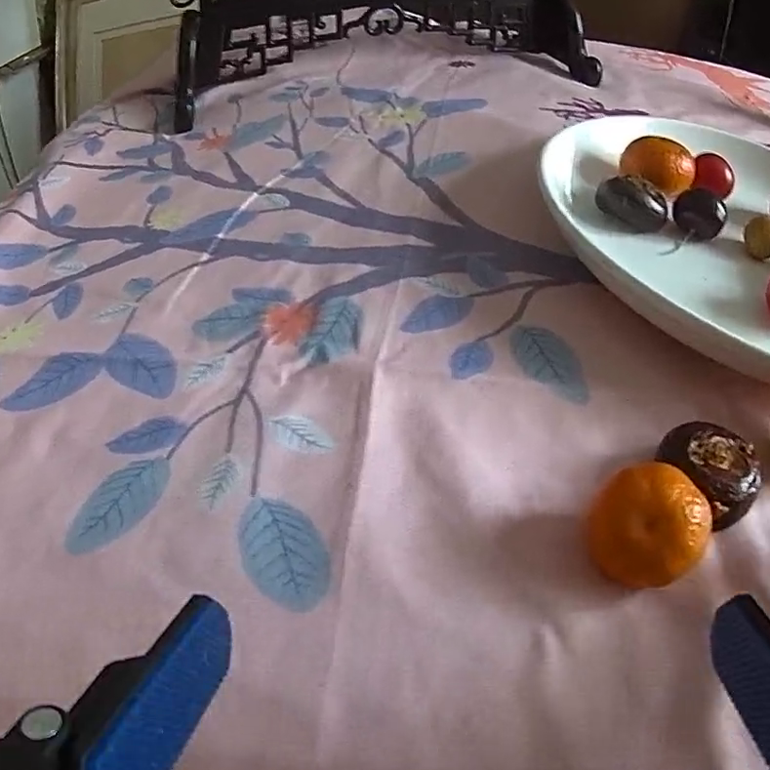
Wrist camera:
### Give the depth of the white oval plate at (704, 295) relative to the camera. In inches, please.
Approx. 10.8 inches.

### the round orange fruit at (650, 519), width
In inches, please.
Approx. 1.5 inches.

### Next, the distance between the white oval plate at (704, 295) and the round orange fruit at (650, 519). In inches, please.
Approx. 6.1 inches.

